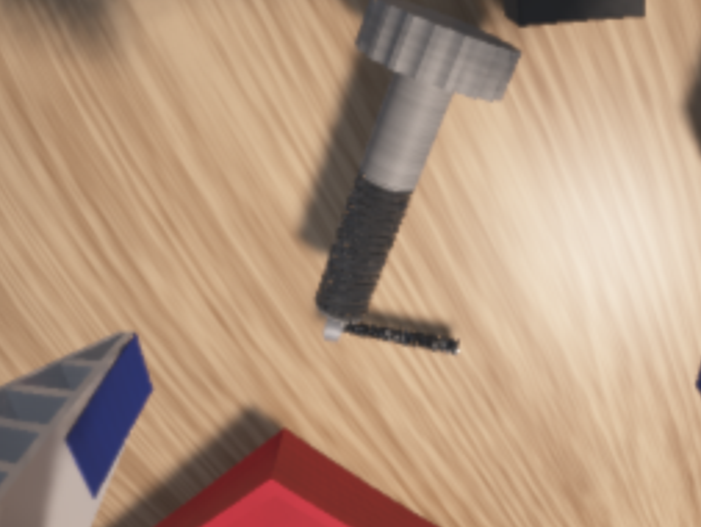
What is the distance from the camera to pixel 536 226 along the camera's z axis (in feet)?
0.578

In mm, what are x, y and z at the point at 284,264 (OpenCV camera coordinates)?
(-21, 1, 193)

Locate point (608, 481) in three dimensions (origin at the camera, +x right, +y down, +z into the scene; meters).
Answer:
(0.106, 0.093, 0.227)

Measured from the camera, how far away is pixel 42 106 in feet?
0.578

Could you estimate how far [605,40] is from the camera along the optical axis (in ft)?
0.482

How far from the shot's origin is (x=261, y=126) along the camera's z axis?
0.563 feet

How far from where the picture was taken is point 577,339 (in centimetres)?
19.4

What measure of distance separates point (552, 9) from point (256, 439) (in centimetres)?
18.8

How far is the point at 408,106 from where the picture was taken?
5.40 inches

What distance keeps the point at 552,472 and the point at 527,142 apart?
13.9 cm

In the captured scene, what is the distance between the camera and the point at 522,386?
206mm

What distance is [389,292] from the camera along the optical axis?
19.3 centimetres
